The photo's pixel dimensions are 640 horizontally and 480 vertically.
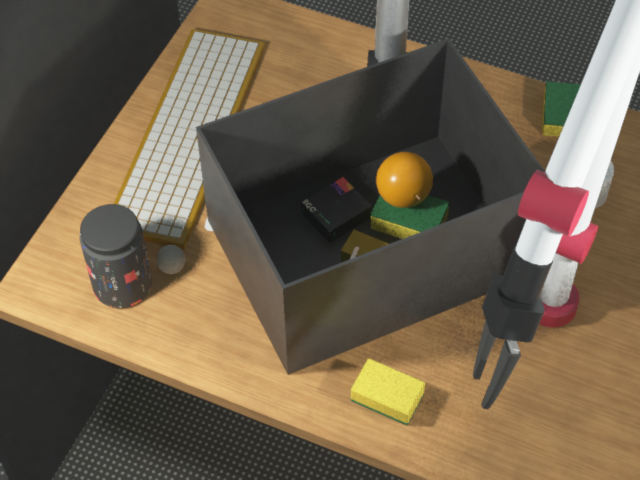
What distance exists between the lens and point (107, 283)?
6.187ft

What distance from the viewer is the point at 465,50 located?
333.3 cm

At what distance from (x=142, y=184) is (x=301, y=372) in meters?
0.410

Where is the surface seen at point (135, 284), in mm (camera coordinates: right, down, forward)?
(-264, 64, 1904)

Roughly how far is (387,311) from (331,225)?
0.627 feet

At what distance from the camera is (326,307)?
5.835 feet

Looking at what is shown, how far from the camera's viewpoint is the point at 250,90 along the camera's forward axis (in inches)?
86.22

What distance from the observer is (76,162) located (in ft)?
7.486

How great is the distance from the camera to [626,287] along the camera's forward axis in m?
1.956

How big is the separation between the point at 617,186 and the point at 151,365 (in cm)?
77.0

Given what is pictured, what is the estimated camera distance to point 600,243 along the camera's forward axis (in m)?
2.003

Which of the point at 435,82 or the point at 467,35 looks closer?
the point at 435,82

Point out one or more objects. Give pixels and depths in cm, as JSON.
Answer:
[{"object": "jar", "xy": [115, 255], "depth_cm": 183.7}, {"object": "sponge", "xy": [387, 391], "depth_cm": 182.0}]

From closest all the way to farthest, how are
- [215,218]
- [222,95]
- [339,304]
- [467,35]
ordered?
[339,304]
[215,218]
[222,95]
[467,35]

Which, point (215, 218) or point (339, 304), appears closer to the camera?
point (339, 304)

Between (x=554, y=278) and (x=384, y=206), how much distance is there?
29.4 cm

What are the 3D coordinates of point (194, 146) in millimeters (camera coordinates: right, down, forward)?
(-198, -148, 2099)

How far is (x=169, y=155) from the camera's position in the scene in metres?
2.089
